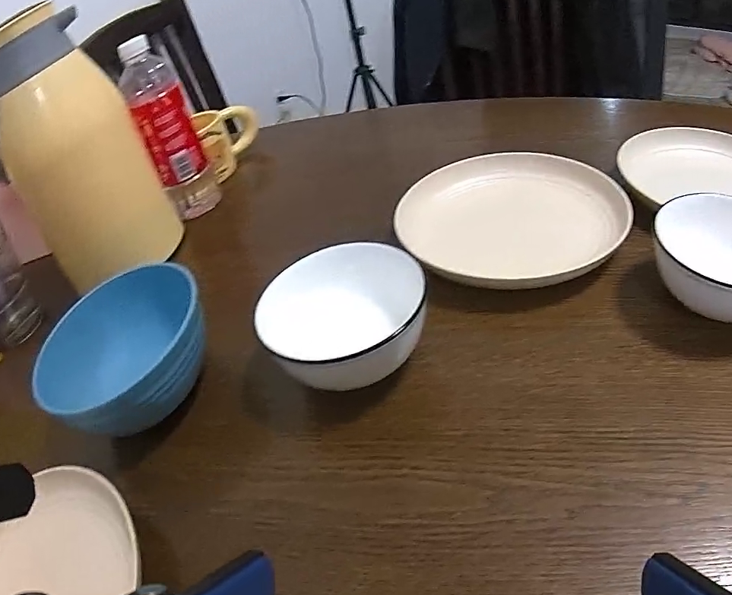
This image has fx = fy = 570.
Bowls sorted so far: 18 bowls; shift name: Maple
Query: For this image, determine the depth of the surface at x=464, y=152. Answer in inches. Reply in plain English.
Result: Looks like 23.6 inches.
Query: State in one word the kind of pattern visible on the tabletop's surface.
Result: Woodgrain
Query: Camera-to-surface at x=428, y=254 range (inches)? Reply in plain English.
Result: 18.0 inches or so.
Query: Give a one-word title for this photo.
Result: Tableware
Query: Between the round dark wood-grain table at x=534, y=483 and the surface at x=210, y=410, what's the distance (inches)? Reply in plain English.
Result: Estimated: 9.3 inches.
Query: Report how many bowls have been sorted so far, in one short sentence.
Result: 18 bowls have been sorted so far.
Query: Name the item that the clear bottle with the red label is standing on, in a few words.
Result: the brown wooden table
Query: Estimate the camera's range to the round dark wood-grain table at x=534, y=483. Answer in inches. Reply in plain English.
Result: 11.6 inches or so.
